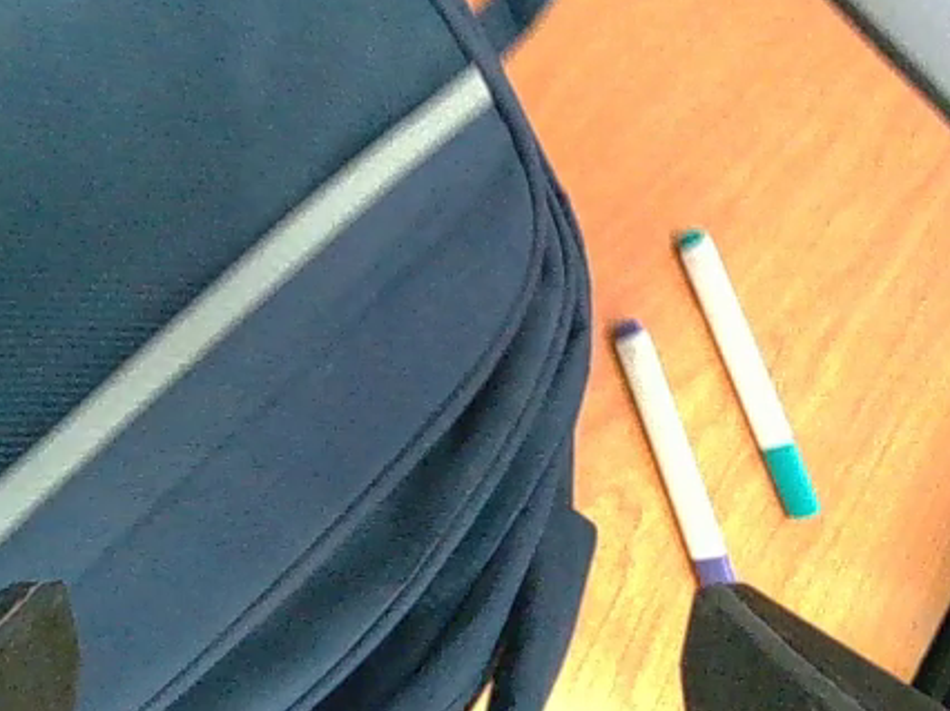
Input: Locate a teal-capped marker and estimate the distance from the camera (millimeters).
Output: (741, 368), 350 mm
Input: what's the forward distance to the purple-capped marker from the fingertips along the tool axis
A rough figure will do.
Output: Around 207 mm to go.
